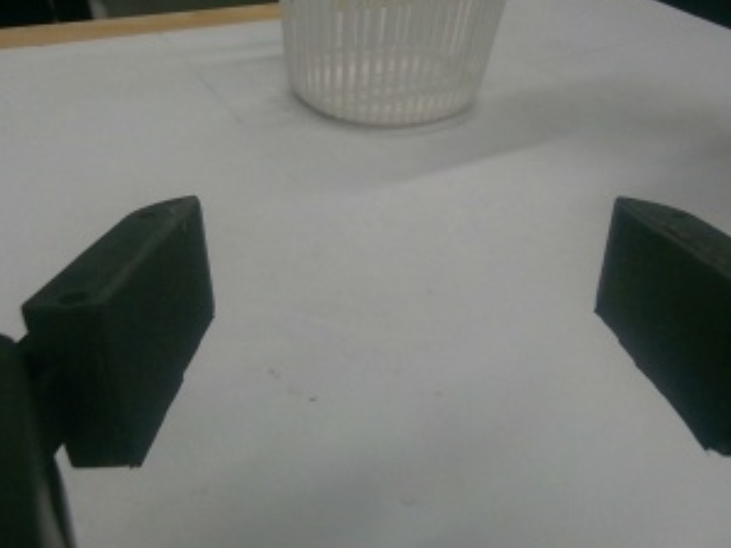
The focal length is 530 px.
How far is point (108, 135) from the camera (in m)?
0.279
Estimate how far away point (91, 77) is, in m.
0.329
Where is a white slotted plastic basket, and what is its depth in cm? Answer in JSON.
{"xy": [387, 30], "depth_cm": 27.2}
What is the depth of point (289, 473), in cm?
15.2
